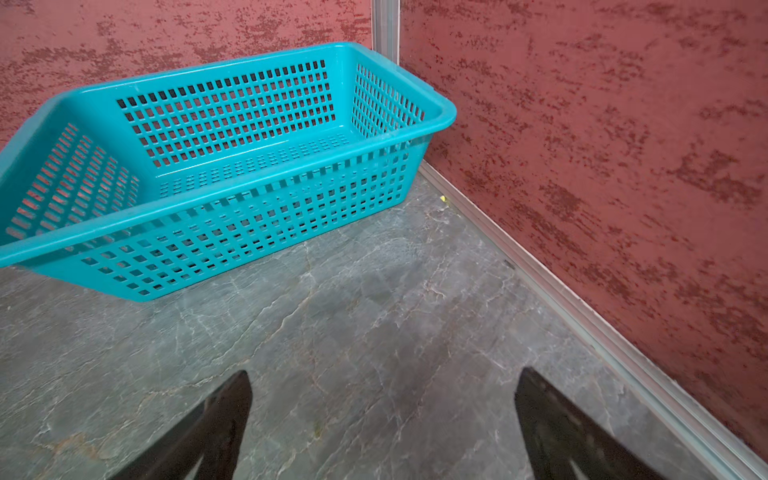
- How far away from the fingertips is the teal perforated basket @ (249, 225) in meters? Format: JSON
- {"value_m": 0.180}
